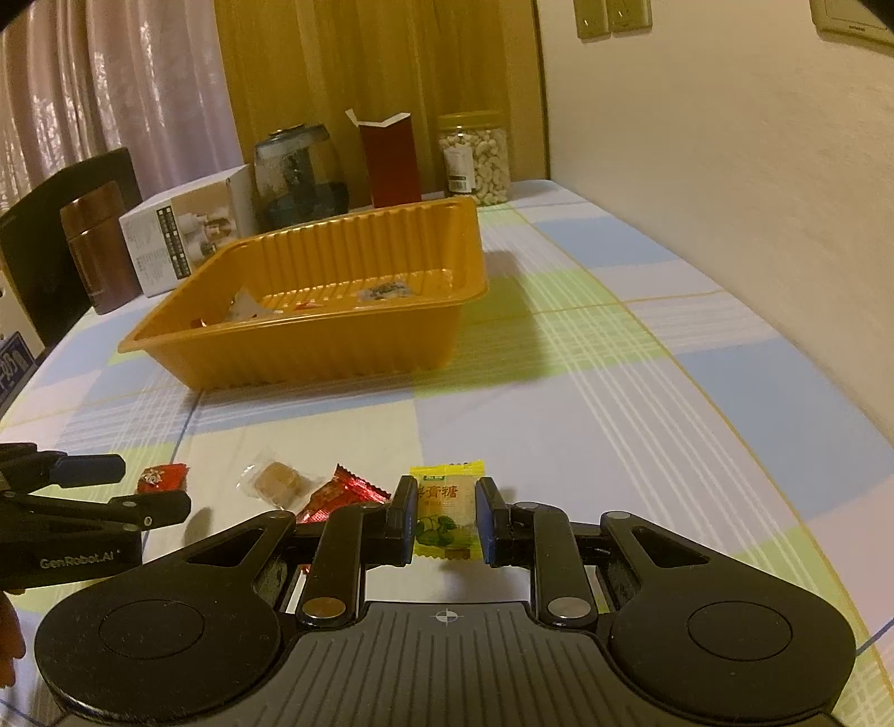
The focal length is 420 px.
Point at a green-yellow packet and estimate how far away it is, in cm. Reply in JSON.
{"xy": [445, 511], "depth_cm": 13.2}
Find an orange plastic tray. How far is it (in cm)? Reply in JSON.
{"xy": [426, 246], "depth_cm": 39.4}
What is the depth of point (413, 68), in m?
0.521
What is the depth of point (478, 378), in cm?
26.9
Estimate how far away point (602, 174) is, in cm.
50.1
